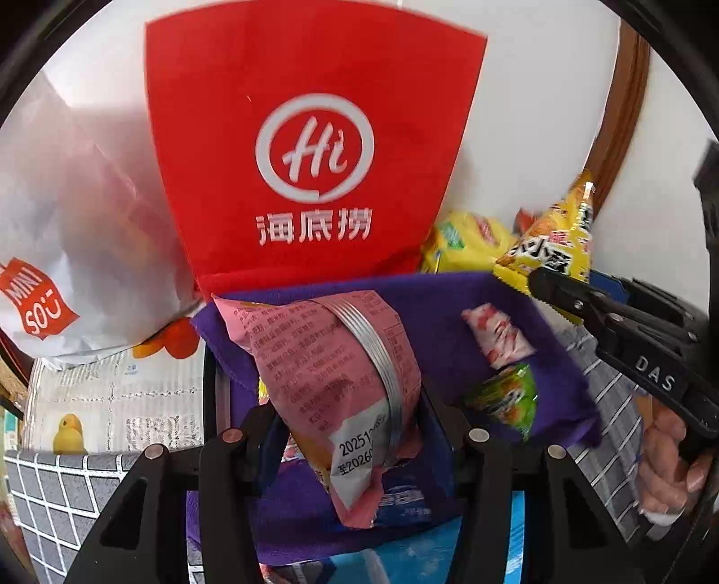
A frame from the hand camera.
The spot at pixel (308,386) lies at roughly 8 centimeters from the camera.
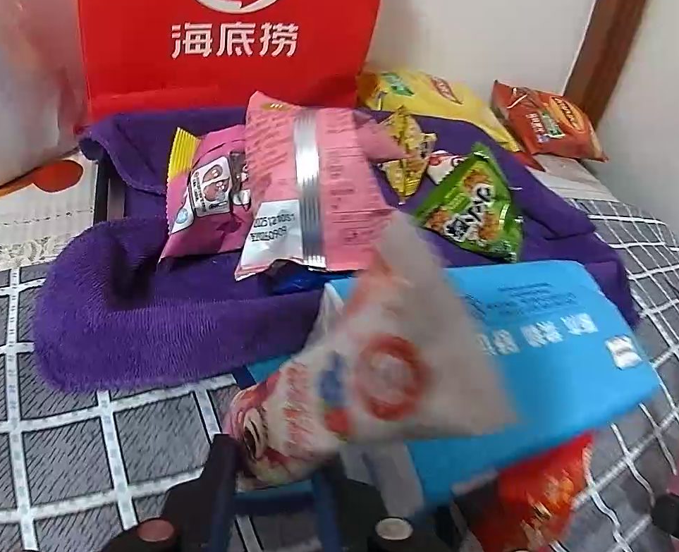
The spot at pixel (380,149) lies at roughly 19 centimeters from the camera.
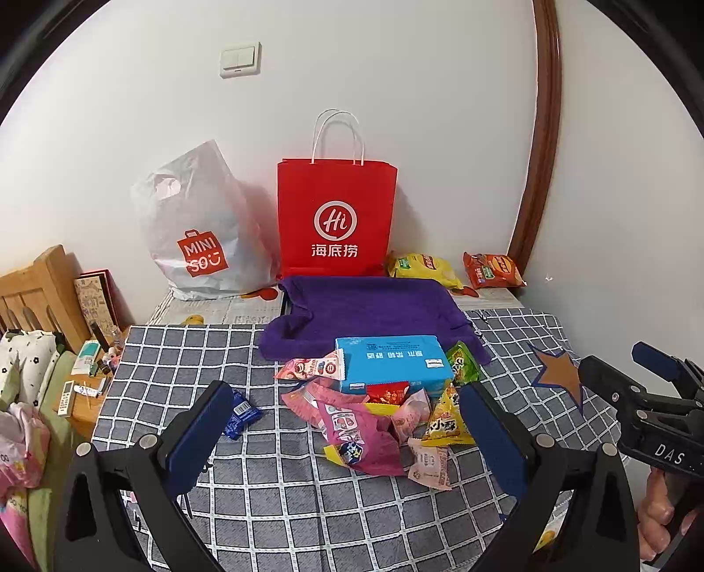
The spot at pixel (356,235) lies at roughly 54 centimeters from the camera.
